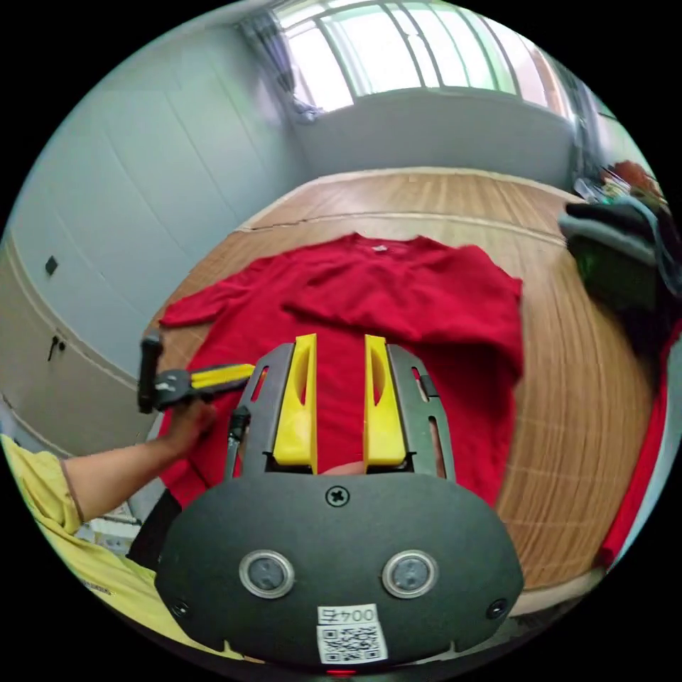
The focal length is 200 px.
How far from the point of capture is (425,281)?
32.1 centimetres

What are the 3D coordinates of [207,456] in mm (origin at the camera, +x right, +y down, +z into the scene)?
(-241, 194, 271)

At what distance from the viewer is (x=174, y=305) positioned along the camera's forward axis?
58.2 cm

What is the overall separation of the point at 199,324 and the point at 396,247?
55.7 cm

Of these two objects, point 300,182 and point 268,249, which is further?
point 300,182

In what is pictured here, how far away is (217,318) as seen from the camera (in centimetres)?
45.2

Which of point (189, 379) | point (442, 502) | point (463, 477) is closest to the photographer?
point (442, 502)

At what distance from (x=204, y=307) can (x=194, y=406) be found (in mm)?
405

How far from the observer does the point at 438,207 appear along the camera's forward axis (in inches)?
19.41

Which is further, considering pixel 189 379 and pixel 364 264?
pixel 364 264

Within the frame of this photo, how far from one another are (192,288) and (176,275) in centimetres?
76.3

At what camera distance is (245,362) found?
1.118ft

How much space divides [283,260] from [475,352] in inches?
19.39

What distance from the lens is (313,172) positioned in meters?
1.593

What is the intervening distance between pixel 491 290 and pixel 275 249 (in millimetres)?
611

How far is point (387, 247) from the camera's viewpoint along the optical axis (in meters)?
0.411

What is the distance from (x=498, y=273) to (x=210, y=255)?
3.577 feet

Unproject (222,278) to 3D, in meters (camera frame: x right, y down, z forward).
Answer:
(-0.414, -0.234, 0.588)

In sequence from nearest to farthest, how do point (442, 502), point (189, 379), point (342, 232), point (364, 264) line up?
point (442, 502), point (189, 379), point (364, 264), point (342, 232)

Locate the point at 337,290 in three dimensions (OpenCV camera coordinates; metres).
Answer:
(-0.010, -0.109, 0.370)

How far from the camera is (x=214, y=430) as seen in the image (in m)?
0.285

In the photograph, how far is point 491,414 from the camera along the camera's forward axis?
0.194 meters

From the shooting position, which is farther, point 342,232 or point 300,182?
point 300,182
